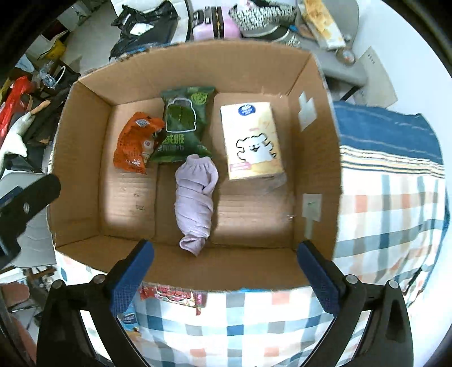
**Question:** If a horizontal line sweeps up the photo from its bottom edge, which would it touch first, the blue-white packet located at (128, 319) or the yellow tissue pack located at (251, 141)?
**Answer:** The blue-white packet.

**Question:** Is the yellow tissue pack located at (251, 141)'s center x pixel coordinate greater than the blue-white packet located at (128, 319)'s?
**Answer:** Yes.

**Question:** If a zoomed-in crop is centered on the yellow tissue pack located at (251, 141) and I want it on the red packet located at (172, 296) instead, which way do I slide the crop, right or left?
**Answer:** Left.

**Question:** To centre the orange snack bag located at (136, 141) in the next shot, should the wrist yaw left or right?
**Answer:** Left.

